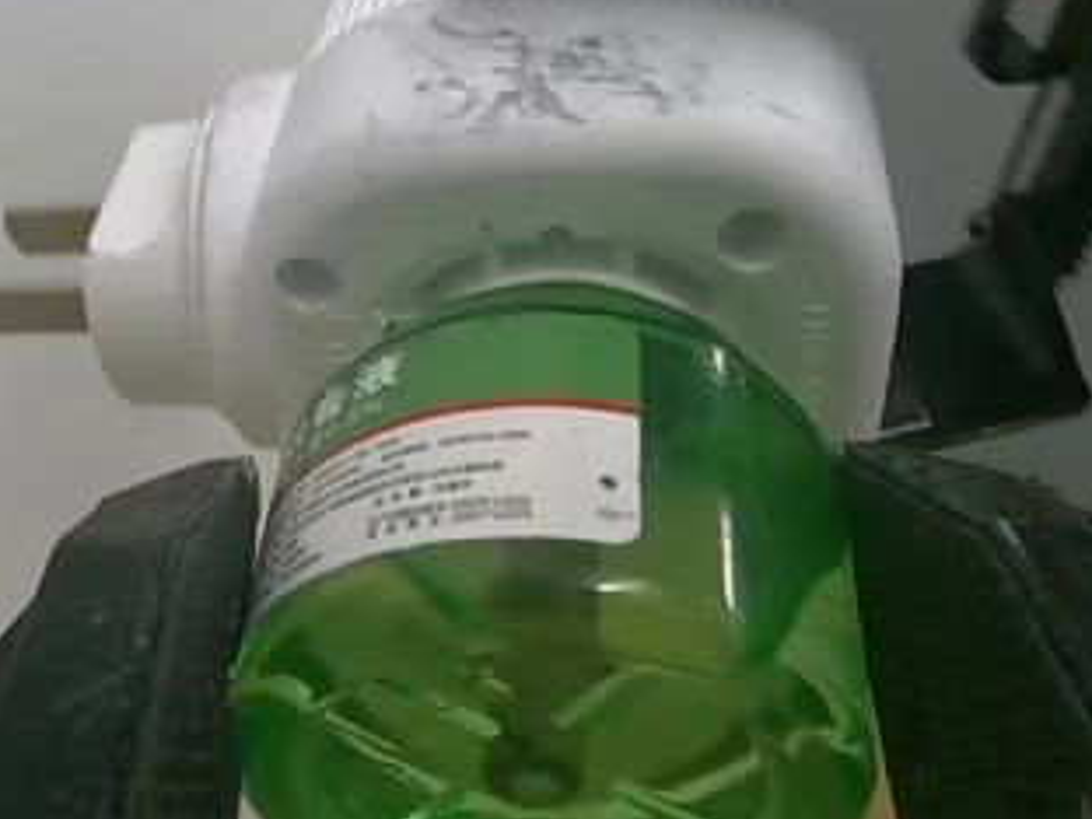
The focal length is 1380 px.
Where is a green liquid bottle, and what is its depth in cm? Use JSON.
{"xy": [551, 614], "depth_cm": 7.8}
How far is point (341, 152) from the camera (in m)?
0.096
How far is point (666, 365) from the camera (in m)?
0.087
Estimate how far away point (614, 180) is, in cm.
9.4
